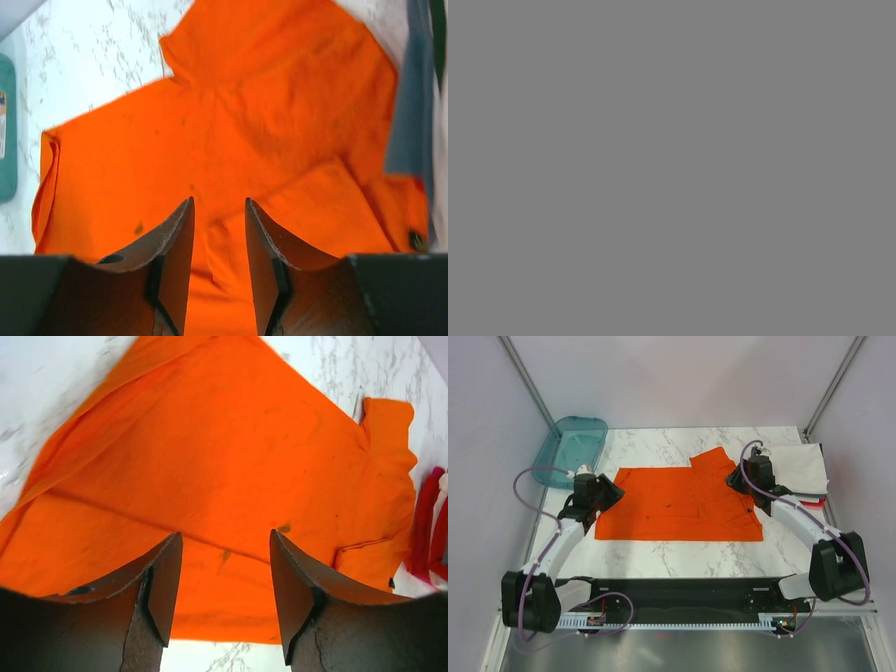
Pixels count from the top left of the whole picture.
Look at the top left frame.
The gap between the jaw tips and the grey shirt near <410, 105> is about 114 mm.
